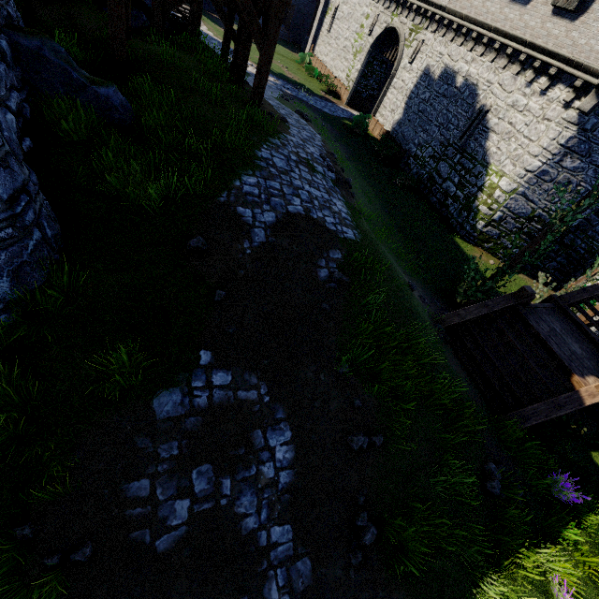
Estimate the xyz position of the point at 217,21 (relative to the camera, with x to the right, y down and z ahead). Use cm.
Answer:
(-865, -2930, 3162)

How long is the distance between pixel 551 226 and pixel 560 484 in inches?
283

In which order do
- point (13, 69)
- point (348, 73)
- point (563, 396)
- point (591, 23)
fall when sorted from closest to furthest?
point (13, 69), point (563, 396), point (591, 23), point (348, 73)

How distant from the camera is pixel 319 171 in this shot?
355 inches

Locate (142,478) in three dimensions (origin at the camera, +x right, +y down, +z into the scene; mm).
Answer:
(-2122, 2426, 4055)

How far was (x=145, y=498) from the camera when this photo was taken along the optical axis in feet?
13.1

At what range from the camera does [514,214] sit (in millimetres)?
16281

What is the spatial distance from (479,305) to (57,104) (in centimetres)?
1136

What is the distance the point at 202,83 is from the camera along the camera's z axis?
349 inches

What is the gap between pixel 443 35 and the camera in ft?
63.6

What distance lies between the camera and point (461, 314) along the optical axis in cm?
900

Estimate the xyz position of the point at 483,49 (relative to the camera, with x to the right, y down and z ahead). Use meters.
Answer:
(10.45, -14.22, 17.02)

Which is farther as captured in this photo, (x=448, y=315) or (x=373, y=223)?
(x=373, y=223)

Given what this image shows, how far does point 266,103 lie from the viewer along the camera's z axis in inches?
483

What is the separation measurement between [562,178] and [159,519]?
20178 mm

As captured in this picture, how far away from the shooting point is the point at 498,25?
15906 mm

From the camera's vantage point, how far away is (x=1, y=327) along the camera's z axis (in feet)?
12.8

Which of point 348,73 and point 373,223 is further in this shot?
point 348,73

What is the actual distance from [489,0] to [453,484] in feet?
78.1

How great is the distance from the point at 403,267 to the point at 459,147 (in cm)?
1200

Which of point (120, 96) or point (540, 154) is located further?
point (540, 154)

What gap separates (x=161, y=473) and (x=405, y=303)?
19.8 ft

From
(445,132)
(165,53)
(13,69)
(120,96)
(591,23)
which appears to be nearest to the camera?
(13,69)
